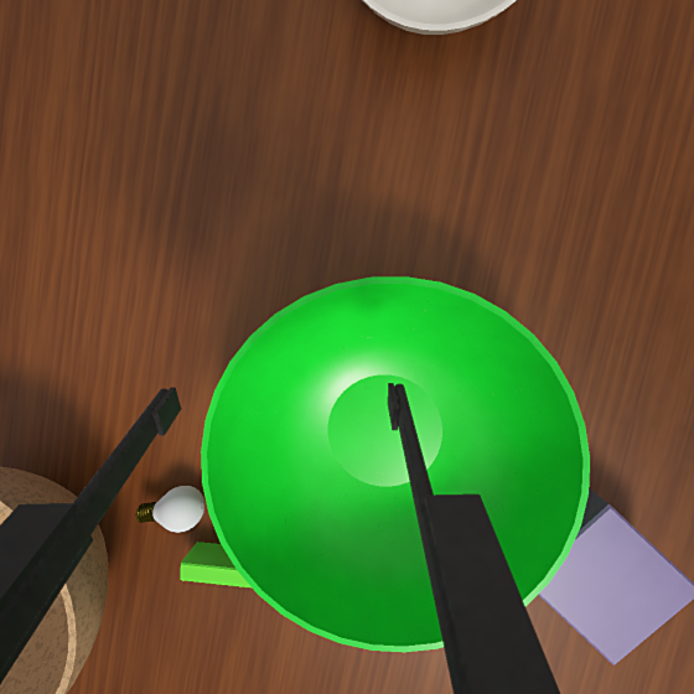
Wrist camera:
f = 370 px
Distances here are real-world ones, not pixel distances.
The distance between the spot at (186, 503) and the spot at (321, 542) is 8.7 cm.
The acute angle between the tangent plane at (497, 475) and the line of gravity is 43°.
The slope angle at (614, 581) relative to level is 0°.
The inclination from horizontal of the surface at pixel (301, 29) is 0°.
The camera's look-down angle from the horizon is 84°.
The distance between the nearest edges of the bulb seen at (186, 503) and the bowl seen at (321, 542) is 4.8 cm.
